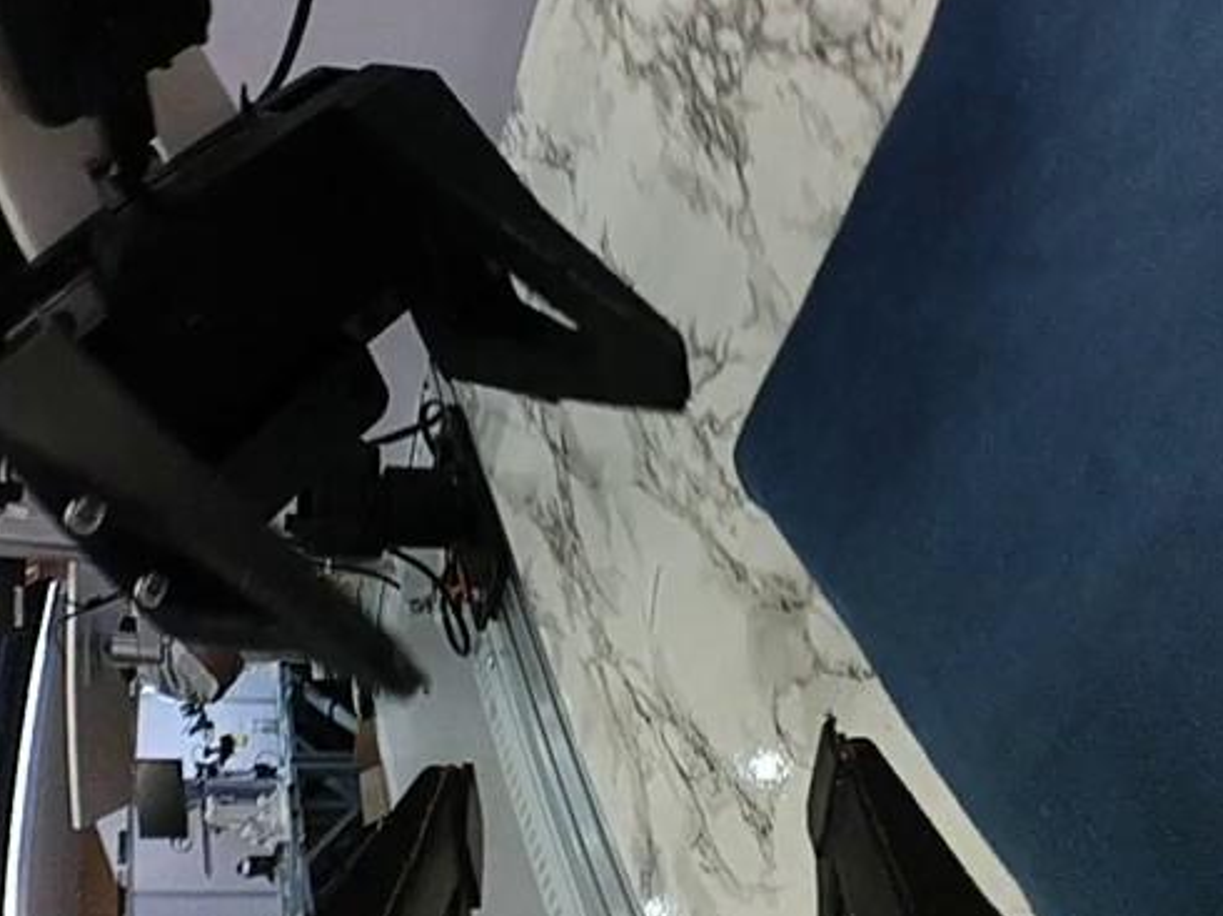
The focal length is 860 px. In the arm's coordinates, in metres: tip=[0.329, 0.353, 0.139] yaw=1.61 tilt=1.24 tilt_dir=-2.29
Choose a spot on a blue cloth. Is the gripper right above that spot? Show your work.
Blue cloth: at (1089, 438)
Spot straight below the gripper: (1139, 686)
Gap right in the image ≈ -0.009 m
Gap up in the image ≈ 0.051 m
Image right, in the arm's axes = (cos(yaw), sin(yaw)) = (cos(1.61), sin(1.61)) = (-0.039, 0.999)
Image up, in the arm's axes = (-sin(yaw), cos(yaw)) = (-0.999, -0.039)
Move = gap right × image right + gap up × image up = -0.009 × (-0.039, 0.999) + 0.051 × (-0.999, -0.039) = (-0.051, -0.011) m
New position = tip + move = (0.329, 0.353) + (-0.051, -0.011) = (0.278, 0.342) m
Length of the move = √((-0.051)² + (-0.011)²) = 0.052 m
Lined up (within 0.02 m)? 0.052 ≥ 0.02, so no
